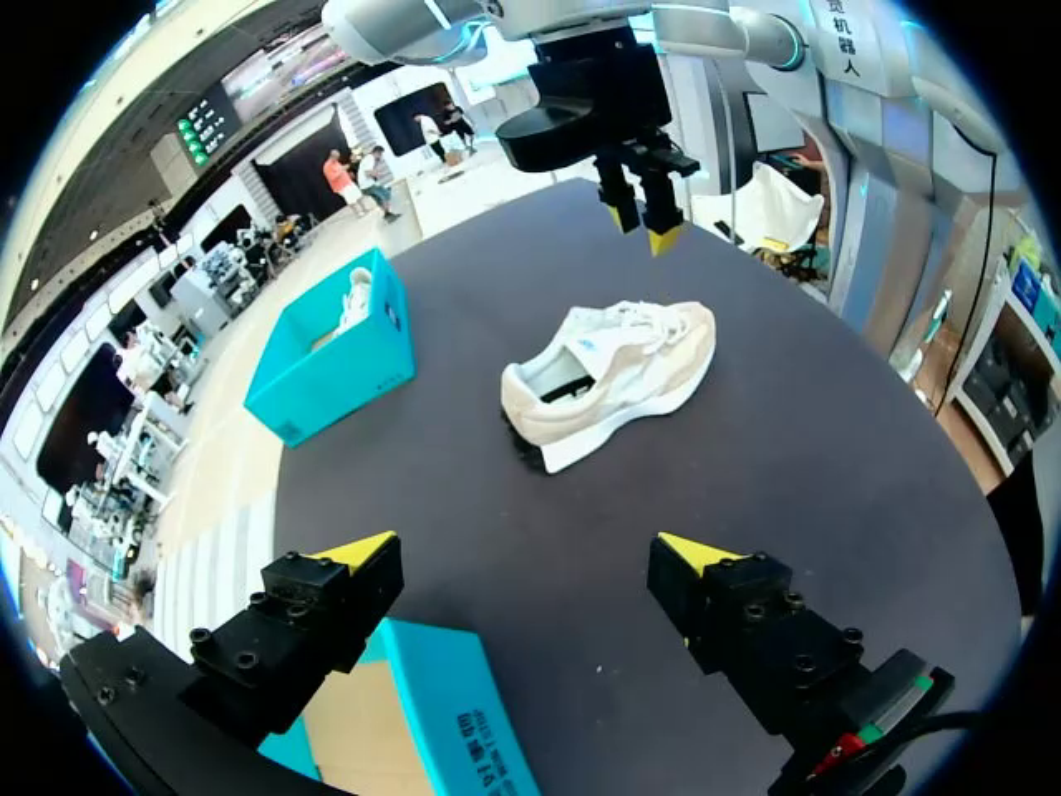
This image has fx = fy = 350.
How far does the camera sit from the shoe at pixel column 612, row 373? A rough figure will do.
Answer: Roughly 13 inches.
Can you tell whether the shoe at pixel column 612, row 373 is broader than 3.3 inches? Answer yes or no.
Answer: Yes.
